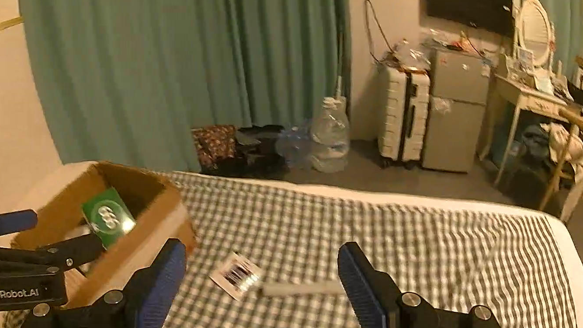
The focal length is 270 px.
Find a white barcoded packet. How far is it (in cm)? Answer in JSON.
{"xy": [236, 274], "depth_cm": 41.0}
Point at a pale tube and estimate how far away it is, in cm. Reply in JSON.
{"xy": [303, 290], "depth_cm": 36.5}
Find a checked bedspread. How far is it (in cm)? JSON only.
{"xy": [416, 230], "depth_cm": 40.8}
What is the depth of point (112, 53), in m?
0.954
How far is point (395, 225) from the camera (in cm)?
43.2
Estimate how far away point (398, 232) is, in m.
0.420
